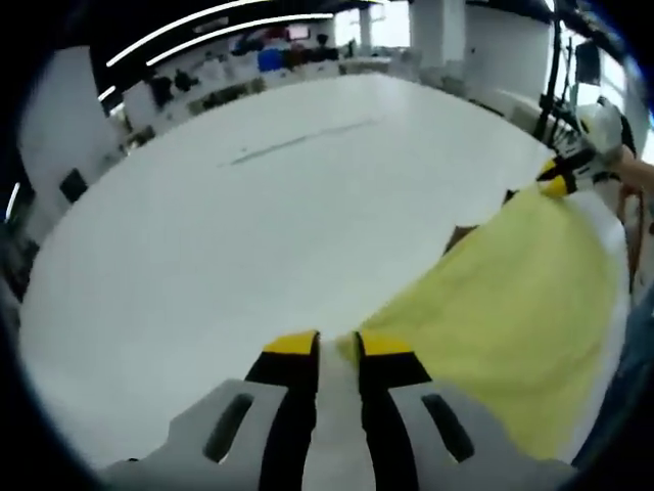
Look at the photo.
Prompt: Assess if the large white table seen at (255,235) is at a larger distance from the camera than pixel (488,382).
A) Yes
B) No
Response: A) Yes

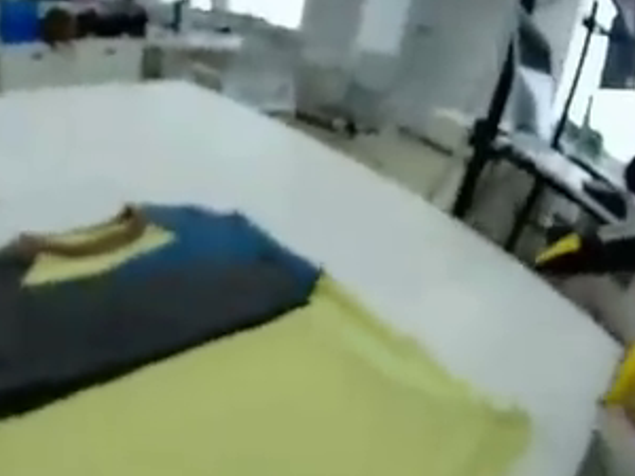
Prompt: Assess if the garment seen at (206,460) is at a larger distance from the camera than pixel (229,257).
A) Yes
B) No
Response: B) No

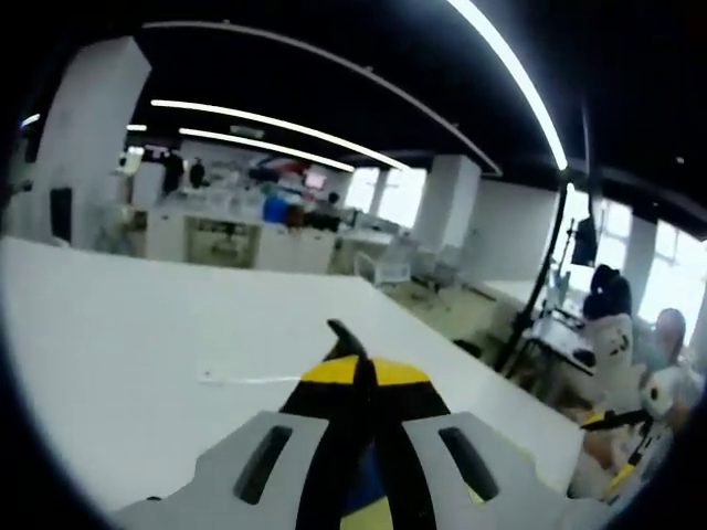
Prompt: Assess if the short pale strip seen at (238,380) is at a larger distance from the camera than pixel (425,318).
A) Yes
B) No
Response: B) No

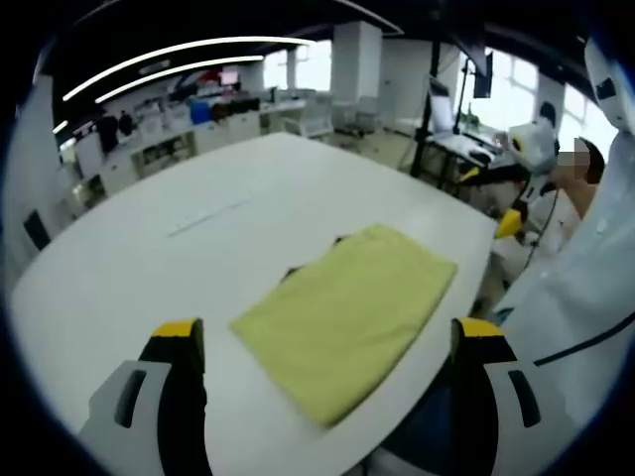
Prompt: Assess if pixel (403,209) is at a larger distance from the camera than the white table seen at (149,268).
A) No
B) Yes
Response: B) Yes

